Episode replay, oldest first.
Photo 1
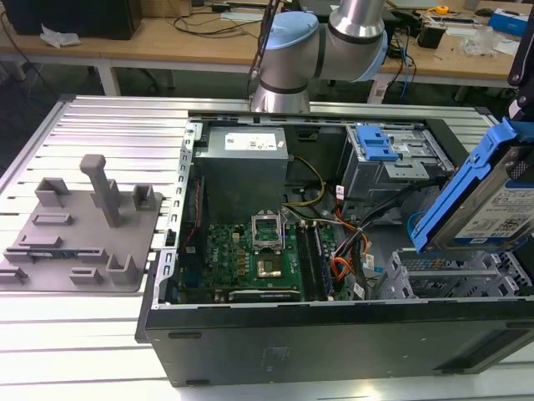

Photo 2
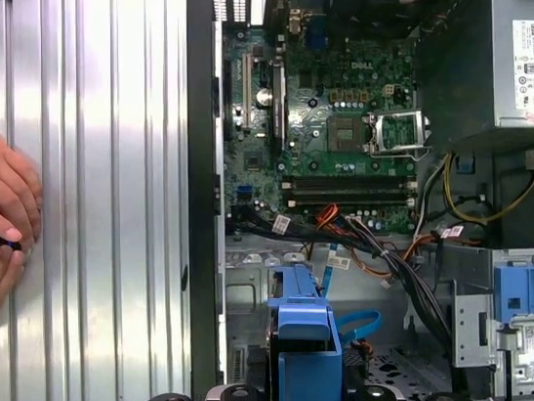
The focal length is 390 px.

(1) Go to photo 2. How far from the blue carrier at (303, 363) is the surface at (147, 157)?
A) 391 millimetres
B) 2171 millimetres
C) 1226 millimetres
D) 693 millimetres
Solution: A)
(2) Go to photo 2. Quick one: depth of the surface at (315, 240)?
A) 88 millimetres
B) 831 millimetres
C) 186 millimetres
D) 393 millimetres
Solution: D)
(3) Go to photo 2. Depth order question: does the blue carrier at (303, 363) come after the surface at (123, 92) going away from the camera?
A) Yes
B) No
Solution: B)
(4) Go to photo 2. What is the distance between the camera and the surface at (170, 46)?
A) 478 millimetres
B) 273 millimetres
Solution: A)
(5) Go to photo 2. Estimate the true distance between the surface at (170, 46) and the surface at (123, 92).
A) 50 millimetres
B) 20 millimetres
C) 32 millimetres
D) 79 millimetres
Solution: D)
